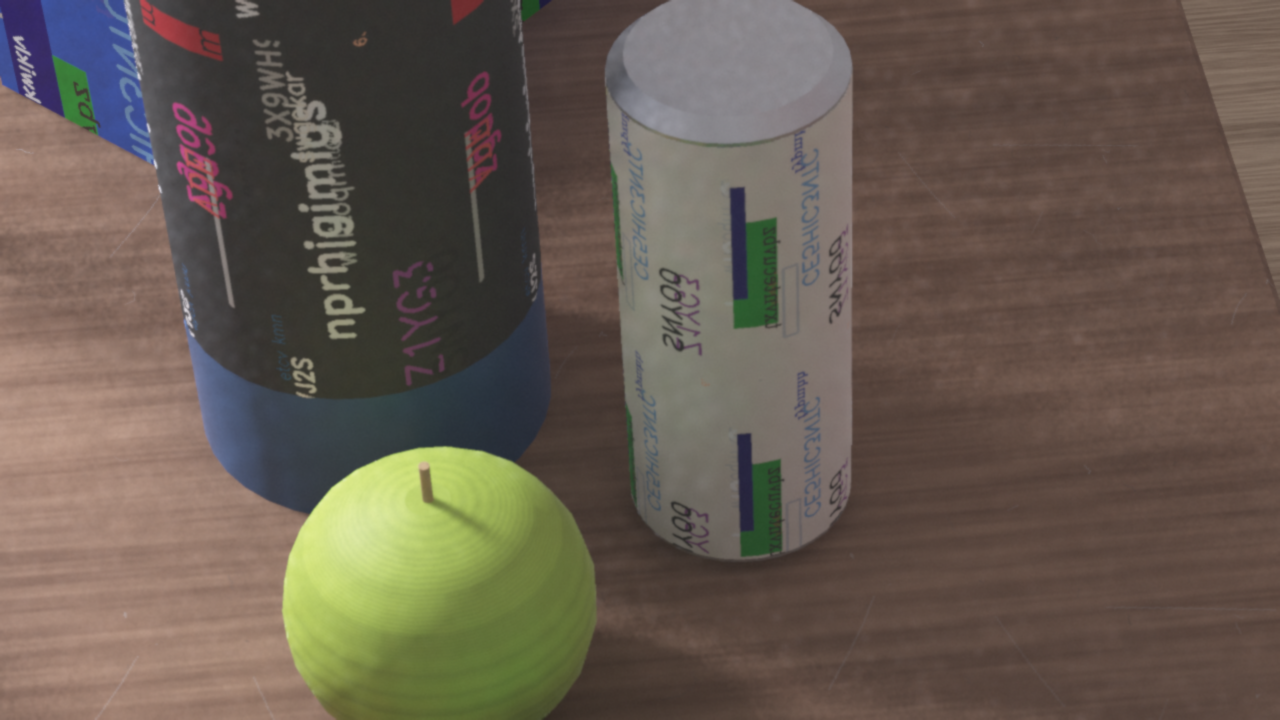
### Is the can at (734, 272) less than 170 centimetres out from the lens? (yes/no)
yes

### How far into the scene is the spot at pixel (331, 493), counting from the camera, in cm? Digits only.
70.6

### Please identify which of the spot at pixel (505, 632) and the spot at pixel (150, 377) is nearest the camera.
spot at pixel (505, 632)

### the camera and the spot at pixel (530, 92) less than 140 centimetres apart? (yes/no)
yes

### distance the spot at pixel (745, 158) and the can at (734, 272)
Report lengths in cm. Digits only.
3.2

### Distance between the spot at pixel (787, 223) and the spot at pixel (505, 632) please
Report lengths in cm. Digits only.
10.6

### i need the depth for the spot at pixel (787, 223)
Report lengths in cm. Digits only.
68.8

